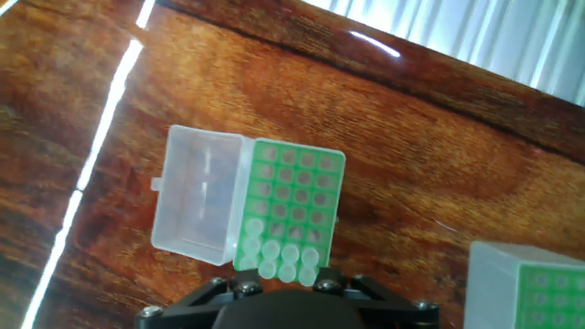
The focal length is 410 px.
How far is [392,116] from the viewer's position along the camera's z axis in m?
0.508

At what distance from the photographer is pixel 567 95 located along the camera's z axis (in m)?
0.502

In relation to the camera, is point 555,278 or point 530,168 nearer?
point 555,278

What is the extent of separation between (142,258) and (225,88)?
0.776ft

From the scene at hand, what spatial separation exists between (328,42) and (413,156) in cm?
17.6

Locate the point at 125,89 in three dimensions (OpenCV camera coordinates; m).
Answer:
(-0.214, -0.090, 0.522)

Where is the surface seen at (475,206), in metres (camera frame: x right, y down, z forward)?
(0.219, 0.055, 0.502)

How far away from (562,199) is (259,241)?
37.7cm

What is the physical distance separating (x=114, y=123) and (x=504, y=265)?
0.471 metres

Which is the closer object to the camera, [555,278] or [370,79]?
[555,278]

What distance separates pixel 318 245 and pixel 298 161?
0.078 m

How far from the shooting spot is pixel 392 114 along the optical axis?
508mm

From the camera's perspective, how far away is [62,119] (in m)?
0.525

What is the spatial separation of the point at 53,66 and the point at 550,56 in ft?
2.025

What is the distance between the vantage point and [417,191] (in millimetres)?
506

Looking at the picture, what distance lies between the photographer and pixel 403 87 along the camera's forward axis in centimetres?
50.8

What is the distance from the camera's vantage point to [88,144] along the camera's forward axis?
1.716 feet

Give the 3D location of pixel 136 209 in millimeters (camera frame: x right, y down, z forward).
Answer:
(-199, 61, 519)

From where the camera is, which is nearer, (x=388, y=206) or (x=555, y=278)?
(x=555, y=278)

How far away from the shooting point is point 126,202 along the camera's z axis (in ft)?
1.707

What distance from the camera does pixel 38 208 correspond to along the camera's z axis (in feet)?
1.720
